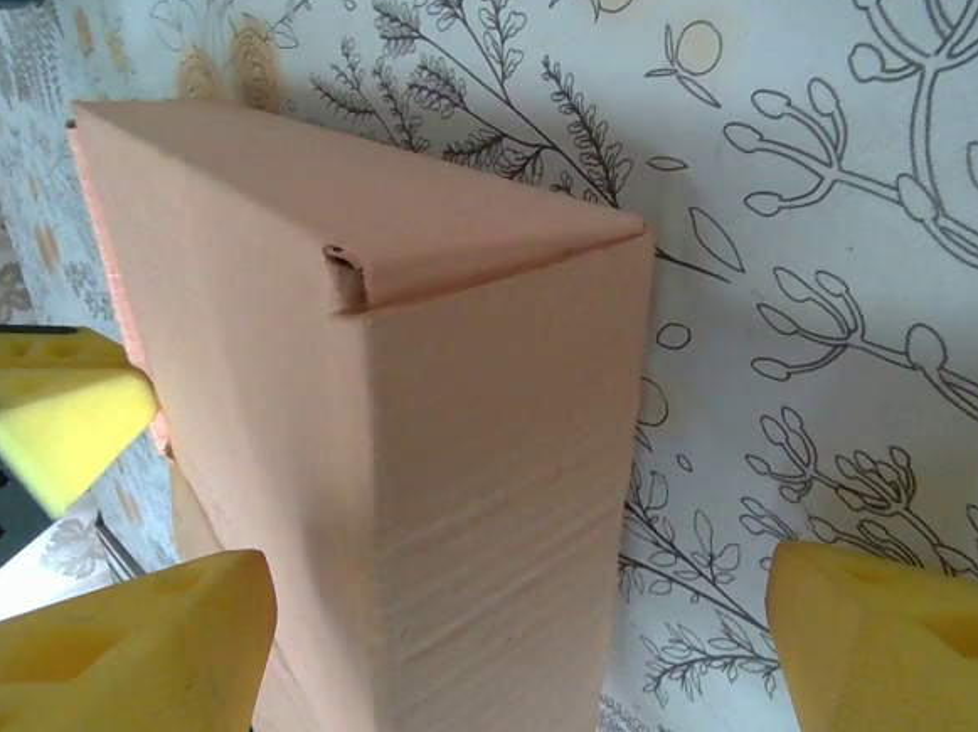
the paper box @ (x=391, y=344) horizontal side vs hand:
left
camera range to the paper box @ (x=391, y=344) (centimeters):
6
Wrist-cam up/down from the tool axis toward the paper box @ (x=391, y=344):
up
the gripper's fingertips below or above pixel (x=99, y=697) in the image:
above
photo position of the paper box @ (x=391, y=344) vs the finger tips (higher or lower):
higher
